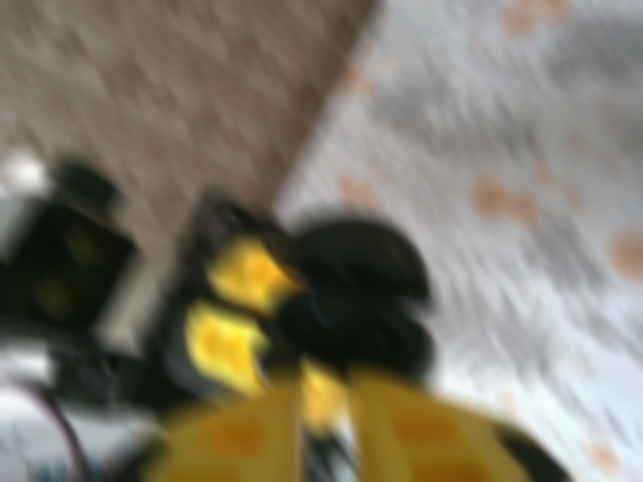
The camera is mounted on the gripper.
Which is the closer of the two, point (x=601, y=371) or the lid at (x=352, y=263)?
lid at (x=352, y=263)
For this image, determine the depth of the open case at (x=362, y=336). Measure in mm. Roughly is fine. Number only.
101
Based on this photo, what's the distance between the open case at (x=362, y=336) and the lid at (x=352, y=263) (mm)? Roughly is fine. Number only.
20
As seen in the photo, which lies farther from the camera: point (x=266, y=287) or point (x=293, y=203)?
point (x=293, y=203)
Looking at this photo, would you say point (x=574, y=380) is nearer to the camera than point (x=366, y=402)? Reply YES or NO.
NO
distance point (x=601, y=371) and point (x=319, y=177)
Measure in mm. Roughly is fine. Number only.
460
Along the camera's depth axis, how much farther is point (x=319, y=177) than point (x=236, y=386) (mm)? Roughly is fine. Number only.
530
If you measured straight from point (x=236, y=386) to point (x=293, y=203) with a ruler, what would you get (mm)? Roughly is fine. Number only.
570
